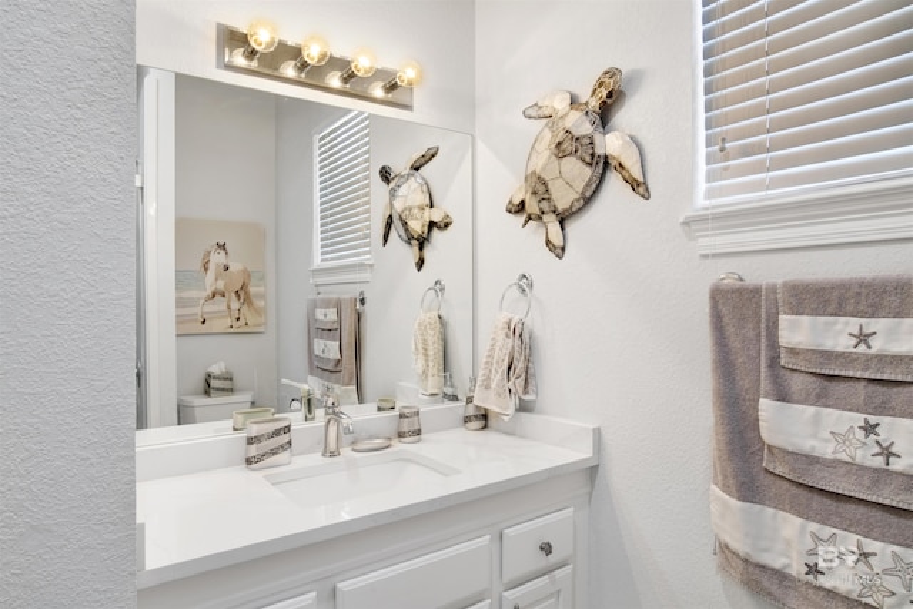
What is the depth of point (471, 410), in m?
1.925
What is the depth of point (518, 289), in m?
1.811
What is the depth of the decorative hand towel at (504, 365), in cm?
174.0
